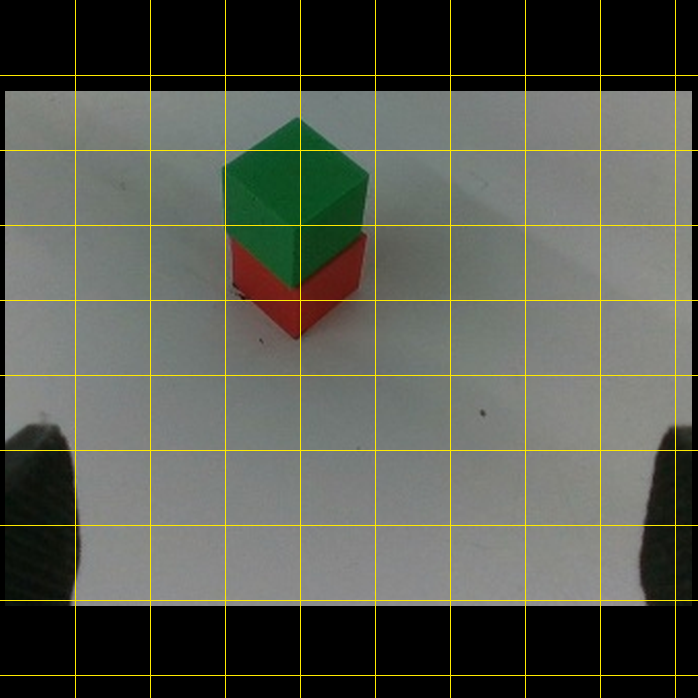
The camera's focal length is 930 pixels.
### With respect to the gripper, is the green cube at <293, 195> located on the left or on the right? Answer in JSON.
{"estimate": "left"}

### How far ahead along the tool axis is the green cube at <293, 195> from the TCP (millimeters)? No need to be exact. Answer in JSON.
{"estimate_mm": 308}

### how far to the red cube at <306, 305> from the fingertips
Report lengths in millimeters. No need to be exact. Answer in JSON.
{"estimate_mm": 363}

